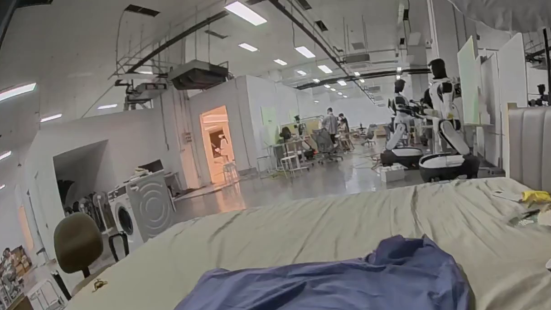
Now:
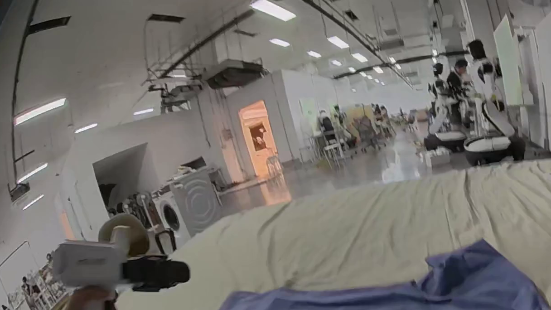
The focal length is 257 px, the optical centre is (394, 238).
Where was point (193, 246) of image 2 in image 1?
[145, 251]
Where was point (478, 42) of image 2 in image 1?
[440, 61]
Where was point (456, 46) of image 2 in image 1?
[420, 64]
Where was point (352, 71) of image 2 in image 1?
[316, 82]
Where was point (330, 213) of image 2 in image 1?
[280, 223]
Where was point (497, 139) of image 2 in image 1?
[451, 157]
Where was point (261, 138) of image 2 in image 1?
[219, 144]
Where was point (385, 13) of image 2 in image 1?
[355, 26]
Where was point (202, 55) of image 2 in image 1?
[171, 53]
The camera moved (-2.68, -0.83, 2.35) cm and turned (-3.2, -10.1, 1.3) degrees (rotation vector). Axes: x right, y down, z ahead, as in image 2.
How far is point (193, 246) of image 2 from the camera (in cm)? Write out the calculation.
Match in image 1: (145, 251)
Lens distortion: too large to triangulate
Estimated depth ≈ 102.1 cm
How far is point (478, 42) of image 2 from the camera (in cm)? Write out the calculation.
Match in image 1: (440, 61)
Lens distortion: too large to triangulate
Estimated depth ≈ 229.6 cm
